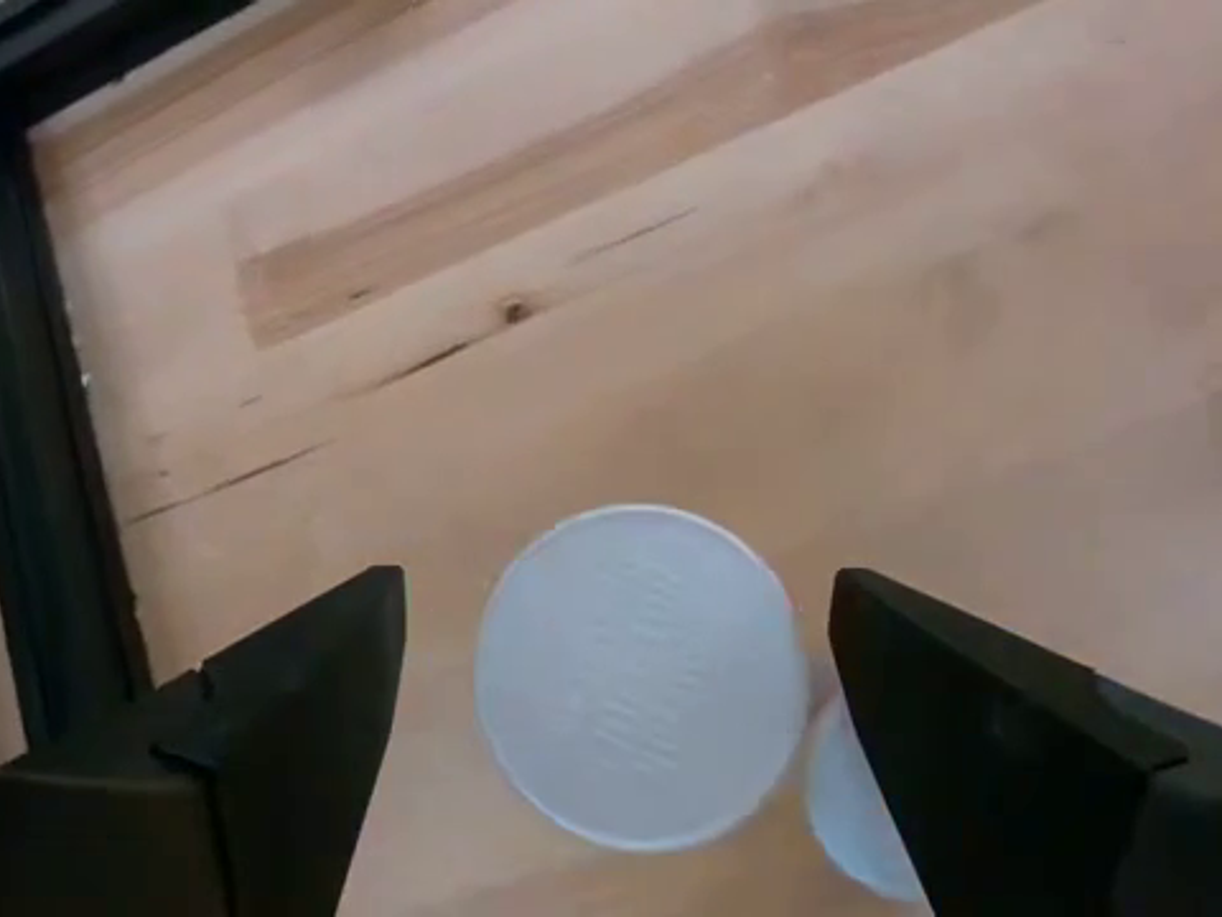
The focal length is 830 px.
Any idea how wide the white round cap at (642,676) is? (Unit: cm)
Approx. 4 centimetres.
So how far away from us is the white round cap at (642,676) in this picture? (Unit: cm)
Approx. 10 centimetres.
